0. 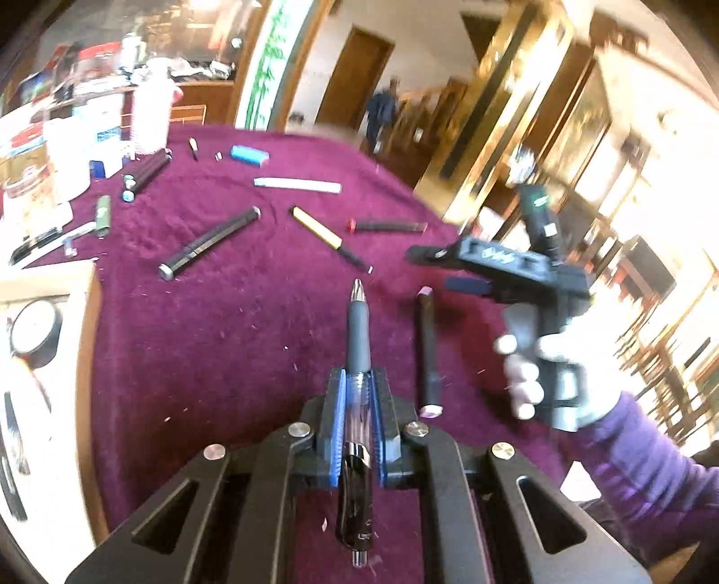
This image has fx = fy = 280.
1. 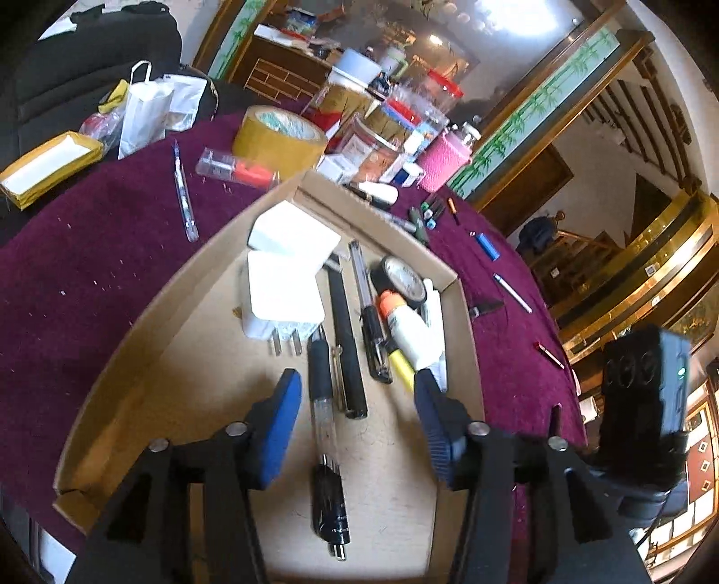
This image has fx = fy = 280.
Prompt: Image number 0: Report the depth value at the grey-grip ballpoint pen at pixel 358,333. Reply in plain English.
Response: The z-distance from the camera to the grey-grip ballpoint pen at pixel 358,333 is 13.5 cm.

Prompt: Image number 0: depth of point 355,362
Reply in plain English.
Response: The estimated depth of point 355,362 from the camera is 12.2 cm.

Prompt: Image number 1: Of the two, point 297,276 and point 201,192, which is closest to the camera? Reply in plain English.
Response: Of point 297,276 and point 201,192, the shallower in depth is point 297,276.

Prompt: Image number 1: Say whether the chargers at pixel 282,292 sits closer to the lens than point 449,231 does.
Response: Yes

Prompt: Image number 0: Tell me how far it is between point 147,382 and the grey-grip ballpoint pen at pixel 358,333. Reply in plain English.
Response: The distance separating point 147,382 and the grey-grip ballpoint pen at pixel 358,333 is roughly 14.9 cm.

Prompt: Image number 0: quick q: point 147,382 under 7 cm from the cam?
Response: No

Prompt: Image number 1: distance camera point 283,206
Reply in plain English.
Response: Point 283,206 lies at roughly 20.4 cm from the camera.

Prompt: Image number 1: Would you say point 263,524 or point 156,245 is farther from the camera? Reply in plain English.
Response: Between point 263,524 and point 156,245, the greater distance from the camera belongs to point 156,245.

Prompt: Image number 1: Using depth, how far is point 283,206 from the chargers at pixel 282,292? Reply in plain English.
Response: The 3D distance between point 283,206 and the chargers at pixel 282,292 comes to 8.5 cm.

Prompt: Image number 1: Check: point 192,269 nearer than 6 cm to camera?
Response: No

